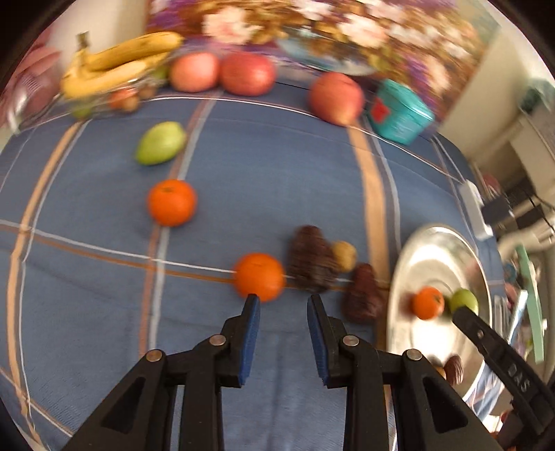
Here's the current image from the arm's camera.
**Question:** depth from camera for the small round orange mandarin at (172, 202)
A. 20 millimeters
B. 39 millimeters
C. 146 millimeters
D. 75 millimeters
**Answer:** C

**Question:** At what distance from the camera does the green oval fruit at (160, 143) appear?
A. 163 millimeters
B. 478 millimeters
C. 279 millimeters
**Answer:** A

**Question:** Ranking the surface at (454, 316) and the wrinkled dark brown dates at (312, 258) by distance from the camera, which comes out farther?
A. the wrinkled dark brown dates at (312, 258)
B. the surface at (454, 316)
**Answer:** B

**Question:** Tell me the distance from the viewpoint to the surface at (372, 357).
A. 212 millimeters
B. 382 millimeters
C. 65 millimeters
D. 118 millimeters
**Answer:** C

